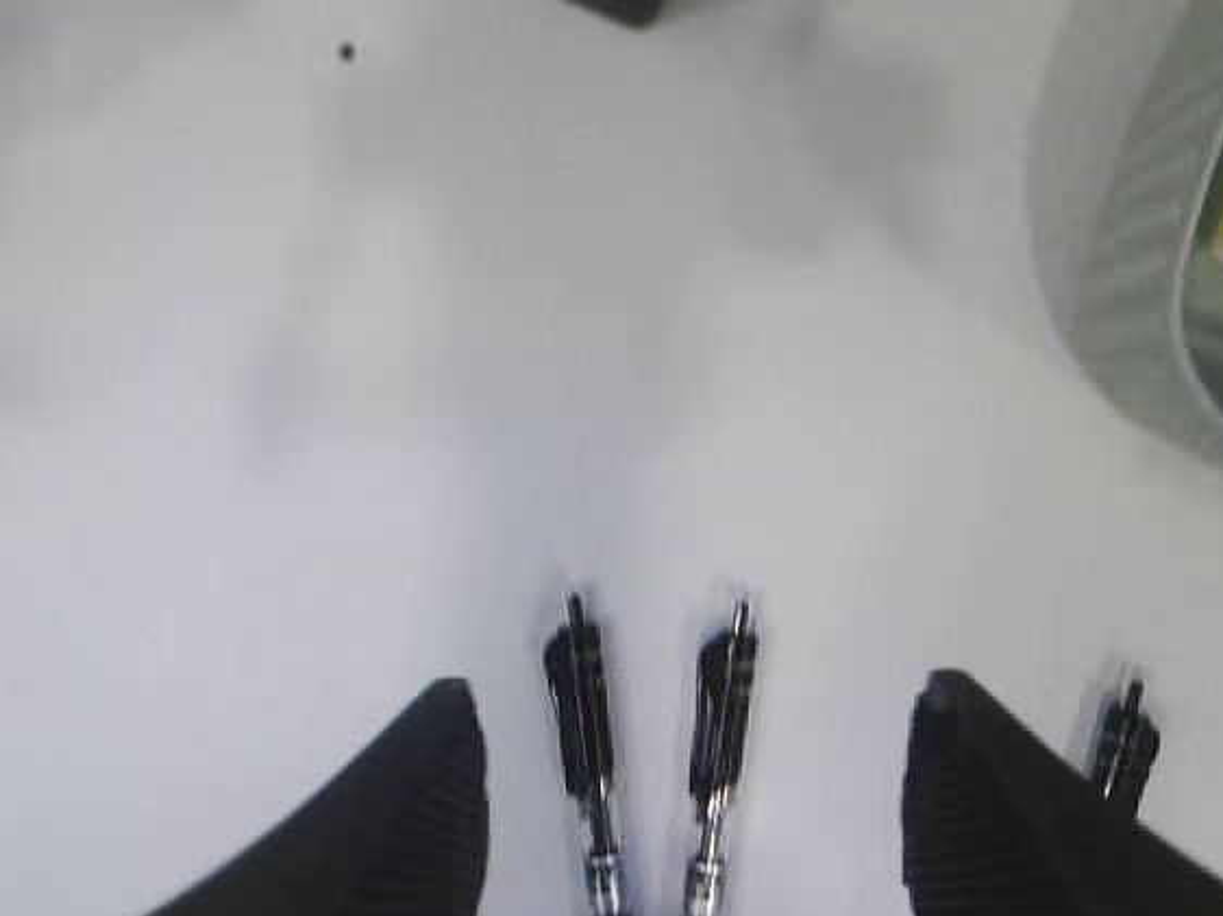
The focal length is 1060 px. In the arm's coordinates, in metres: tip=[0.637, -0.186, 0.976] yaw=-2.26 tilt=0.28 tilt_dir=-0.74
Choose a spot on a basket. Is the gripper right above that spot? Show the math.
Basket: at (1123, 242)
Going straight down, the gripper lands at: (668, 478)
Offset right in the image ≈ 0.108 m
Offset up in the image ≈ 0.061 m
Image right, in the arm's axes = (cos(yaw), sin(yaw)) = (cos(-2.26), sin(-2.26)) = (-0.636, -0.772)
Image up, in the arm's axes = (-sin(yaw), cos(yaw)) = (0.772, -0.636)
Move = offset right * image right + offset up * image up = 0.108 * (-0.636, -0.772) + 0.061 * (0.772, -0.636) = (-0.022, -0.122) m
Goal = tip + move = (0.637, -0.186) + (-0.022, -0.122) = (0.615, -0.308) m
Length of the move = sqrt((-0.022)^2 + (-0.122)^2) = 0.124 m
Lined up (within 0.02 m)? 0.124 >= 0.02, so no
